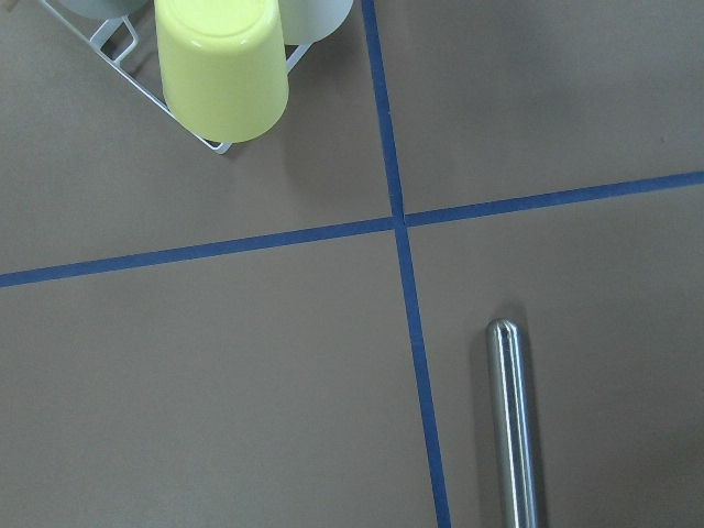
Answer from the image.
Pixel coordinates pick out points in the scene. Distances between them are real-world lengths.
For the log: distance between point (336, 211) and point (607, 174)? 20.6 centimeters
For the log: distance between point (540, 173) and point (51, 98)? 38.2 centimeters
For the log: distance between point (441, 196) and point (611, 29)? 18.0 centimeters
